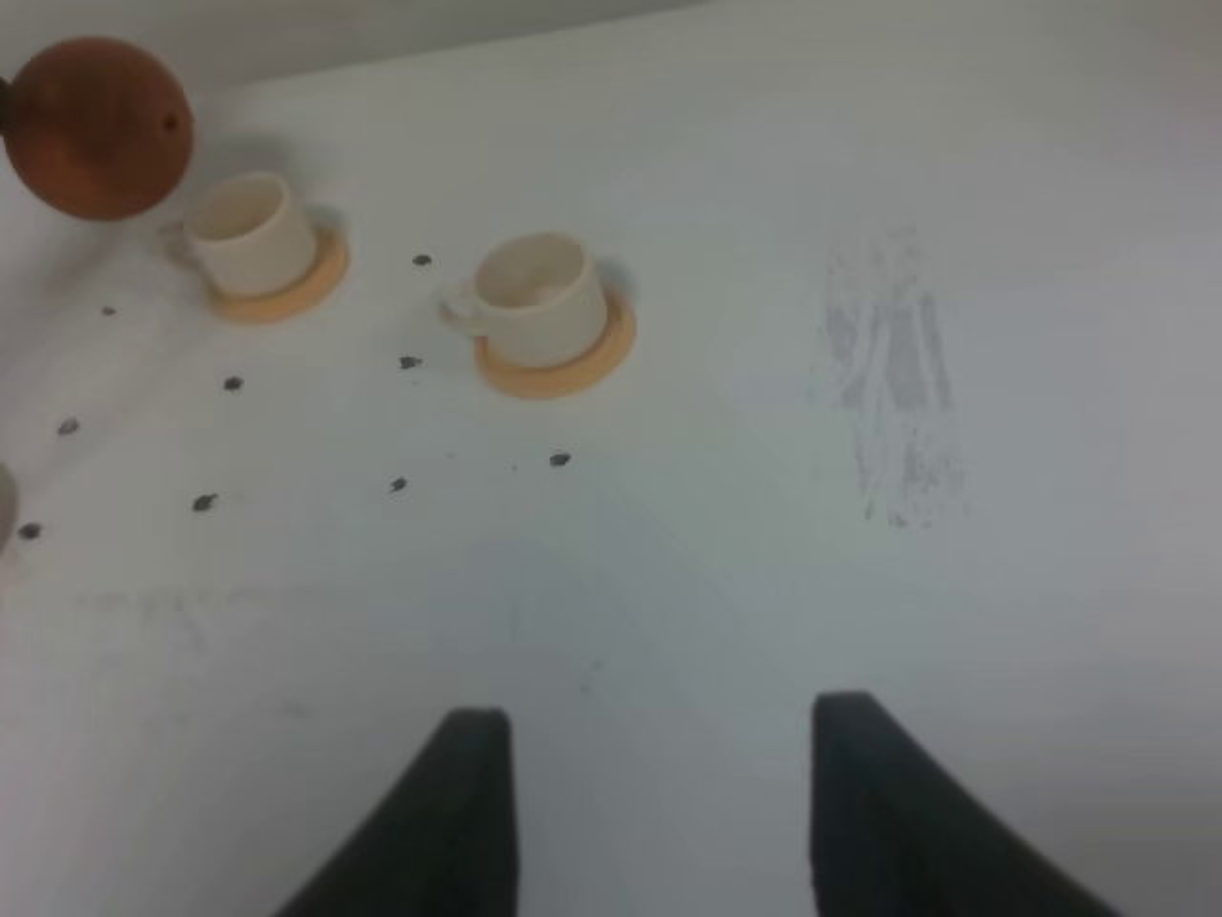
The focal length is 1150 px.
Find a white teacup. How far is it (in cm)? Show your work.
Pixel: (537, 300)
Edge pixels: (490, 254), (574, 356)
Size in the image = √((574 - 490)² + (356 - 254)²) = 132 px
True size ≈ 6.0 cm
Distance = focal length × true size / size in the image = 1150 × 6.0 / 132 = 52.3 cm
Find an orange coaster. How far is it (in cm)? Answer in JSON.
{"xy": [277, 306], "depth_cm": 57.5}
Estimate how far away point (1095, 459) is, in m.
0.422
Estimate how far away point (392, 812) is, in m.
0.094
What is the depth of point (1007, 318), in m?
0.476
